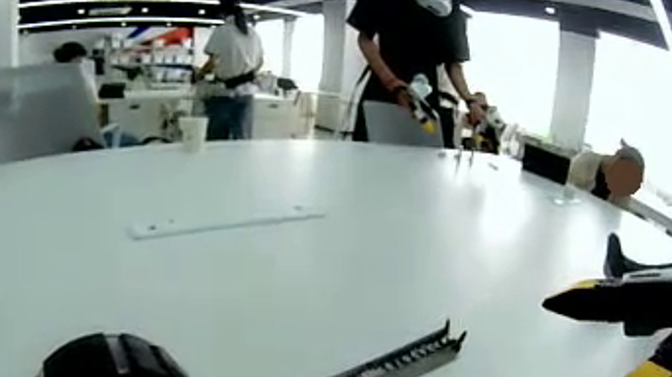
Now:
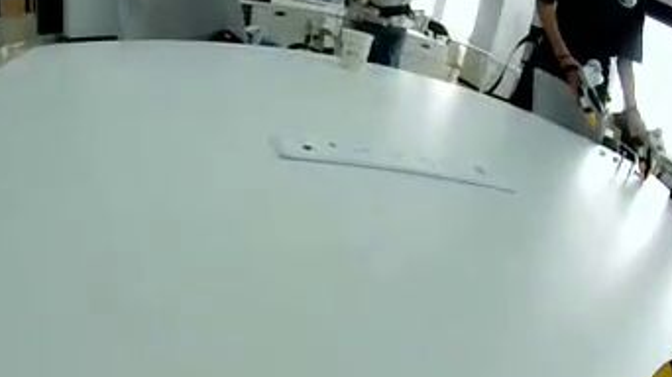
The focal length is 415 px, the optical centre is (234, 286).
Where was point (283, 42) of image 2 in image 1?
[140, 134]
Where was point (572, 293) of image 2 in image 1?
[380, 273]
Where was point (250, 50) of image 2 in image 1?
[104, 154]
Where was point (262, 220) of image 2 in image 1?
[122, 283]
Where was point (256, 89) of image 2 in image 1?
[112, 188]
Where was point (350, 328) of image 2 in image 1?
[187, 333]
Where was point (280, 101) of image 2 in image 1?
[131, 194]
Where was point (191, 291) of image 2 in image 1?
hidden
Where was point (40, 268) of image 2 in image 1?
out of view
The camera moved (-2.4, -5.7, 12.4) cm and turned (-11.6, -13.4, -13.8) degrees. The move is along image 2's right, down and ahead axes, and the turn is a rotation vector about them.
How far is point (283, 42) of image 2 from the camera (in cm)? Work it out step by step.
In image 1: (140, 134)
Lens distortion: too large to triangulate
Depth by eye ≈ 282.7 cm
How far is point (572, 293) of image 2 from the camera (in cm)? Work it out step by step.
In image 1: (380, 273)
Lens distortion: too large to triangulate
Depth by eye ≈ 28.9 cm
